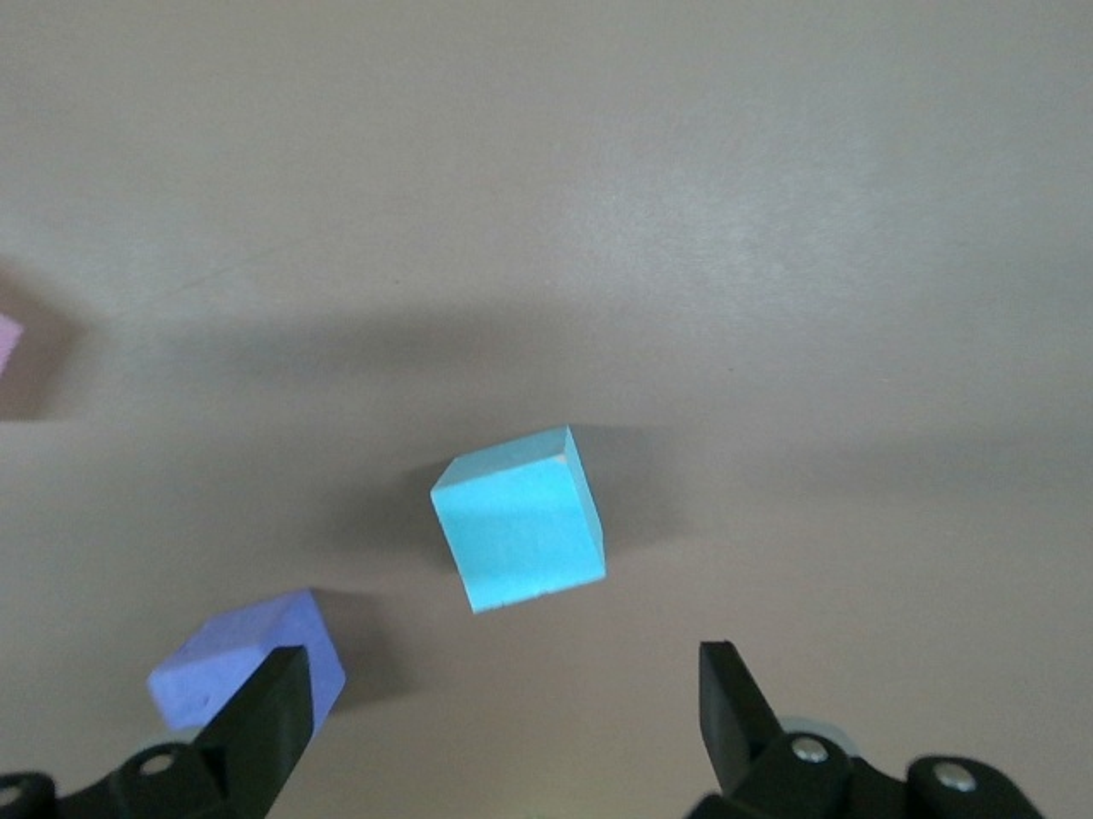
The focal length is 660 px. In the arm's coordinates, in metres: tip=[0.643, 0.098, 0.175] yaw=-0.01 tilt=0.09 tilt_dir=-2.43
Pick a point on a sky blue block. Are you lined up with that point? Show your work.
Sky blue block: pixel (518, 521)
Going straight down, the gripper lands at: (541, 502)
Offset right in the picture ≈ -0.010 m
Offset up in the picture ≈ -0.009 m
Picture right, in the arm's axes = (cos(yaw), sin(yaw)) = (cos(-0.01), sin(-0.01)) = (1.000, -0.010)
Picture up, in the arm's axes = (-sin(yaw), cos(yaw)) = (0.010, 1.000)
Move = offset right × picture right + offset up × picture up = -0.010 × (1.000, -0.010) + (-0.009) × (0.010, 1.000) = (-0.010, -0.009) m
Goal = tip + move = (0.643, 0.098) + (-0.010, -0.009) = (0.633, 0.089) m
Distance to move = √((-0.010)² + (-0.009)²) = 0.013 m
Lined up (within 0.02 m)? 0.013 < 0.02, so yes
